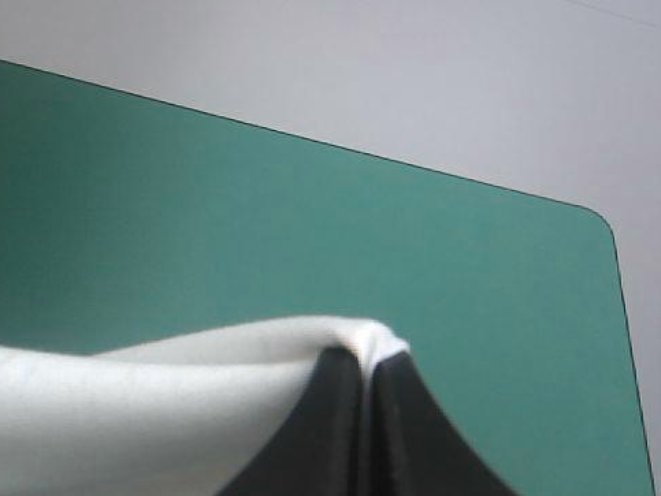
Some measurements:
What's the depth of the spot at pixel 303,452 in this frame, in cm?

Depth: 8cm.

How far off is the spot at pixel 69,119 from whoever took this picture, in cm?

The camera is 38cm from the spot at pixel 69,119.

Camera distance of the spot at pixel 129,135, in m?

0.38m from the camera.

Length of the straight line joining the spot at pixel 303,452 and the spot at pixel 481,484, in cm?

Approximately 2cm.

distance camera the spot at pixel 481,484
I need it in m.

The camera is 0.08m from the spot at pixel 481,484.

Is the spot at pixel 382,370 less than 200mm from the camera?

yes

